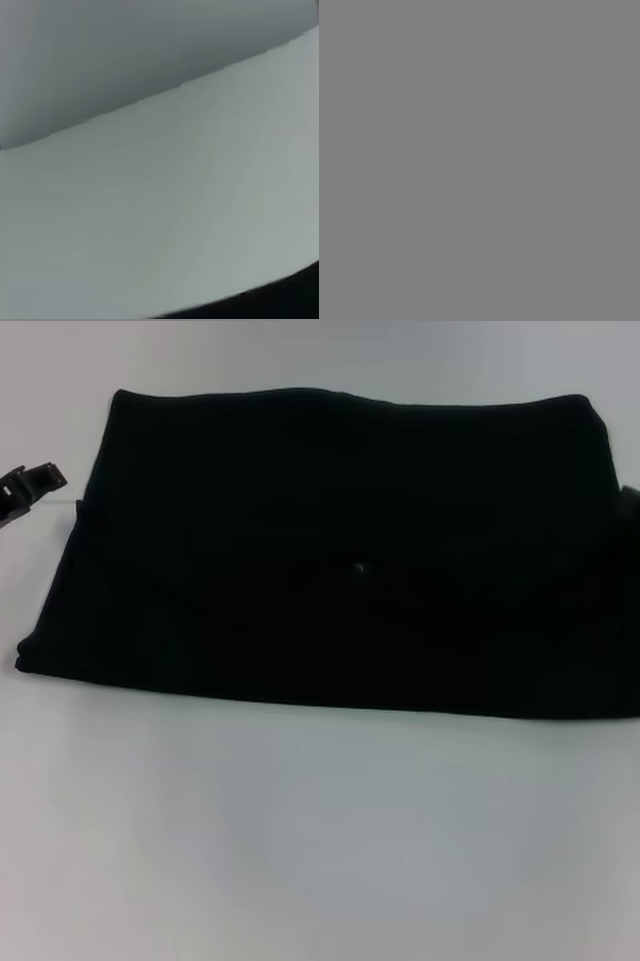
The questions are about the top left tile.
- Tell me how far into the scene the spot at pixel (x=193, y=75) sits, measured from the camera. Reply in plain English.
- The depth is 86.6 cm.
- How far back is the spot at pixel (x=188, y=9) relative to the spot at pixel (x=289, y=209), as seen by the camera? Reply in plain English.
- About 29.5 cm.
- Determine whether the spot at pixel (x=198, y=11) is positioned at a distance of less than 100 cm from the camera. (Y/N)
- Y
- Where along the depth axis is the spot at pixel (x=78, y=108), counting from the camera? Reply in plain English.
- About 90.0 cm.
- how far apart the spot at pixel (x=78, y=108) and the spot at pixel (x=198, y=11)
Reply in plain English.
- 17.0 cm or so.
- Quick one: depth of the spot at pixel (x=69, y=158)? Reply in plain English.
- The depth is 81.9 cm.
